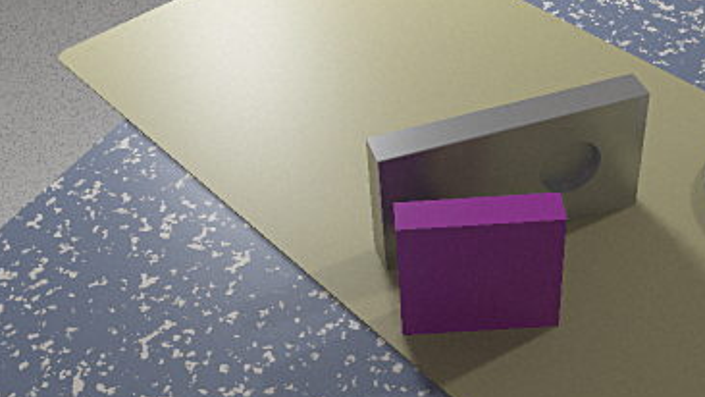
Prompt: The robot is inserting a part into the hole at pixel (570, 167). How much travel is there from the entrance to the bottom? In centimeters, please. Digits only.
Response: 0.8

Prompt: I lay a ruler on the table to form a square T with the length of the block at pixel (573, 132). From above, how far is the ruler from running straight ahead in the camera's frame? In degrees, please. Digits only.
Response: 17

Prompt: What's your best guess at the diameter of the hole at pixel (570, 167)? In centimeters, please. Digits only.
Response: 3.8

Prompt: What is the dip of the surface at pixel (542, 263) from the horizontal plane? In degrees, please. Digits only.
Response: 90

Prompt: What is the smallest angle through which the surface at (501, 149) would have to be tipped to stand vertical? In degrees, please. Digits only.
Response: 0

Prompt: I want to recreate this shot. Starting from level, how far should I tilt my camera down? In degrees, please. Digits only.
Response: 42

